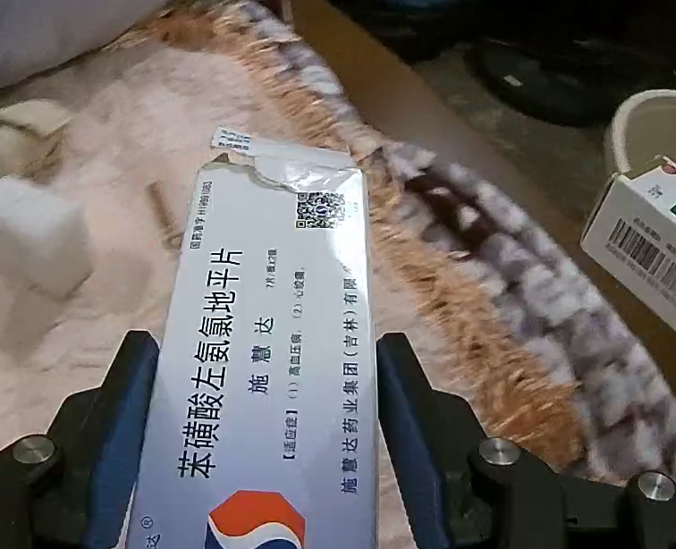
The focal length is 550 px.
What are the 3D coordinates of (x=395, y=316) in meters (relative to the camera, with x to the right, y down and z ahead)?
(0.025, 0.018, 0.241)

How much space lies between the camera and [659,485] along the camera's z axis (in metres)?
0.073

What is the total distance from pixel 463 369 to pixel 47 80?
326mm

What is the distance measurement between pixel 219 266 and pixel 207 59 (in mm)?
251

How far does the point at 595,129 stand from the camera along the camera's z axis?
3.698 ft

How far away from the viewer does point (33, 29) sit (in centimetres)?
27.3

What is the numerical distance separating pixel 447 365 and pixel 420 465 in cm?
14.4

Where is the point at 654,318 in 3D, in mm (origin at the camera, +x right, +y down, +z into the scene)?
(172, 28, 262)

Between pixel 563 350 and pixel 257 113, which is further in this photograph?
pixel 257 113

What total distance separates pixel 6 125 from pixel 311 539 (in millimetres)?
287

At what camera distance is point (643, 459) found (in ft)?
0.666

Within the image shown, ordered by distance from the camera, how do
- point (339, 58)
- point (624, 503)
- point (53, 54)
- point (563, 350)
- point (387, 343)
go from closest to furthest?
point (624, 503)
point (387, 343)
point (563, 350)
point (53, 54)
point (339, 58)

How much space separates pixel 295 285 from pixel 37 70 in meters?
0.300

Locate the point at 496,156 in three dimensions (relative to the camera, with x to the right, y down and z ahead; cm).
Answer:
(10.0, -7.1, 32.9)

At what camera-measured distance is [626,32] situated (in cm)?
120.6

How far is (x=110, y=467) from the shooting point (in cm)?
7.9

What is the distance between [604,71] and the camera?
1216 millimetres

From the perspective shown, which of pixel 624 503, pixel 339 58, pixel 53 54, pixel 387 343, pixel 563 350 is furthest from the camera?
pixel 339 58

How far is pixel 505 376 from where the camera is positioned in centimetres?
21.8

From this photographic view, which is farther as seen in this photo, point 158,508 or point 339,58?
point 339,58

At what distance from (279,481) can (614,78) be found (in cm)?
141.3

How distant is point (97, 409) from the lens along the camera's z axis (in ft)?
0.288

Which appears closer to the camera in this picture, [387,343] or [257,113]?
[387,343]
